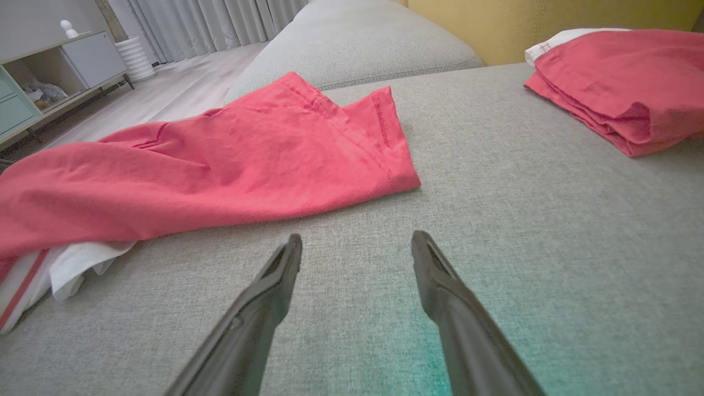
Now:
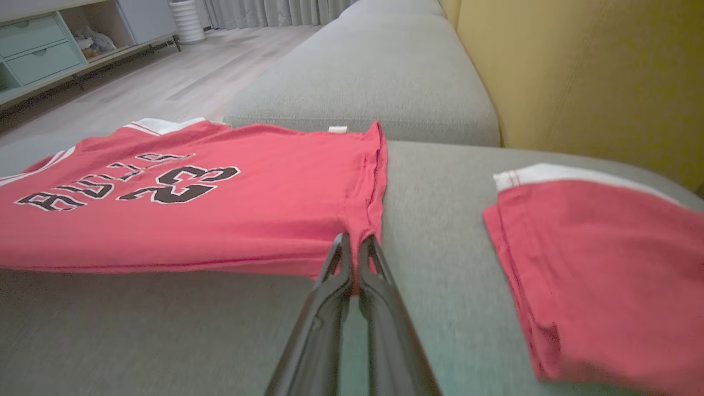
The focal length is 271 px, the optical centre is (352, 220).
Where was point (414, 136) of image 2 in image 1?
hidden
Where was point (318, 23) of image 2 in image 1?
[266, 39]
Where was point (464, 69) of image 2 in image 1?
[436, 27]
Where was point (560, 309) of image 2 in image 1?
[631, 98]
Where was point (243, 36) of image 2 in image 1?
[194, 64]
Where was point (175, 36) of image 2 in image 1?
[125, 75]
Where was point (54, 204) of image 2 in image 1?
hidden
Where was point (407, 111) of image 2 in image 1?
[403, 63]
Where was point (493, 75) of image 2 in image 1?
[464, 27]
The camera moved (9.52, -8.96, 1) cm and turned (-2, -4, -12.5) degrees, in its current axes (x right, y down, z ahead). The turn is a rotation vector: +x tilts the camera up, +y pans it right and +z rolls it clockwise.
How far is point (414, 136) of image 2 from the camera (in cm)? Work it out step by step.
Same point in image 1: hidden, so can't triangulate
Depth by eye: about 46.9 cm
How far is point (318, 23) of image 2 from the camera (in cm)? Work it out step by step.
Same point in image 1: (266, 39)
Lens distortion: small
Corrected for the turn = (266, 39) rotated by (2, 4, 12.5) degrees = (327, 15)
Parallax in x = 327 - 318 = 9 px, too small to triangulate
Depth by eye: about 306.5 cm
